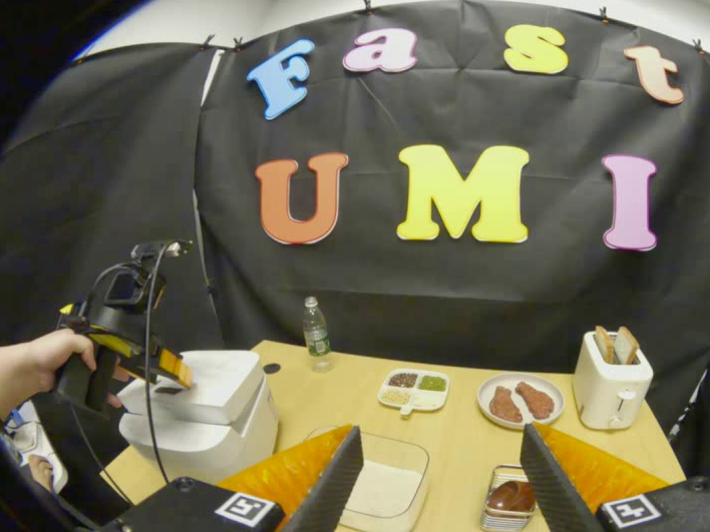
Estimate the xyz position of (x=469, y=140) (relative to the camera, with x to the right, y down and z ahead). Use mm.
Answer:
(293, -409, 812)

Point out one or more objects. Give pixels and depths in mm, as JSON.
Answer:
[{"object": "metal chopstick holder", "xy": [511, 500], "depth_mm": 278}]

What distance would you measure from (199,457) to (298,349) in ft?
2.266

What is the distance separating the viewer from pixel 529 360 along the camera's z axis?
0.809 m

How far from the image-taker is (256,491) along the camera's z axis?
0.076 metres

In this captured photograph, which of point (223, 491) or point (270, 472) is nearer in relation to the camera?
point (223, 491)

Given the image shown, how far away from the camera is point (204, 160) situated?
978 millimetres

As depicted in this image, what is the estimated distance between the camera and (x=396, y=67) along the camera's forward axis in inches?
33.22

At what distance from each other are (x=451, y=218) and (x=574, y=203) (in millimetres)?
346

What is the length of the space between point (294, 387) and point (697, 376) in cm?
130.5

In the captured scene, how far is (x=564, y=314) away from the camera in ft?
2.478

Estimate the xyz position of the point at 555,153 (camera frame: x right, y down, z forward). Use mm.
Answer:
(517, -378, 727)

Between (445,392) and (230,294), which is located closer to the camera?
(445,392)

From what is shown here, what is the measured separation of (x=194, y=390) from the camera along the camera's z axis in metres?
0.433

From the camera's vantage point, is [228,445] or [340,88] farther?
[340,88]

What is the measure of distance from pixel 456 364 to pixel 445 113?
2.772 feet

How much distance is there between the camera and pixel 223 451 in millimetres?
350

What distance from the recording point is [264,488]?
79mm
